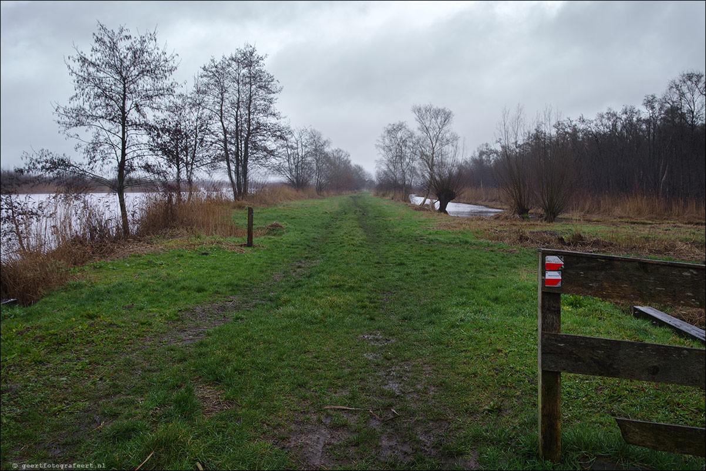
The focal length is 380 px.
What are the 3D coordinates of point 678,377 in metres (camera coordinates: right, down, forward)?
(1.91, 0.84, 2.25)

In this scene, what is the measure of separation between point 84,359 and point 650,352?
5498 mm

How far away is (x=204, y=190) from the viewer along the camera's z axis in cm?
1647

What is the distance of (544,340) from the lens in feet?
8.31

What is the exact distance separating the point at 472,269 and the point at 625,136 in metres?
38.0

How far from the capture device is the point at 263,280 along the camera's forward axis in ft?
28.4

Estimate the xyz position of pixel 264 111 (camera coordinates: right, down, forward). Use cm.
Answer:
(-714, -993, 3075)

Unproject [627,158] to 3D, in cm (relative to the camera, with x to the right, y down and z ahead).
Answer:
(2489, -700, 3472)

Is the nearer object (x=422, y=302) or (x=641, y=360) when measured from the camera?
(x=641, y=360)

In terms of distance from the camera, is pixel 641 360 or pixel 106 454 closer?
pixel 641 360

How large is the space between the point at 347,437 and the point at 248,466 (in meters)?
0.80

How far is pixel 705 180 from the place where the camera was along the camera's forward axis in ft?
90.1

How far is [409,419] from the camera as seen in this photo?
339 cm

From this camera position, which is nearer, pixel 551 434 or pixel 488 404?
pixel 551 434

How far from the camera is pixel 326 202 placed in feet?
133

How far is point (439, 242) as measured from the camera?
1381cm

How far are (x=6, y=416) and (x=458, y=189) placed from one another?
29472 mm

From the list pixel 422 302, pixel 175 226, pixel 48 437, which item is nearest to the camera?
pixel 48 437

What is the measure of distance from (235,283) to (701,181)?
3394 cm

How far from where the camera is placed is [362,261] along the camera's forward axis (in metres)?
10.5

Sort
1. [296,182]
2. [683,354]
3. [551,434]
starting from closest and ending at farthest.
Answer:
[683,354], [551,434], [296,182]

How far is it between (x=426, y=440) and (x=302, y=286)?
5262 mm

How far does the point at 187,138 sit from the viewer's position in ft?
57.3
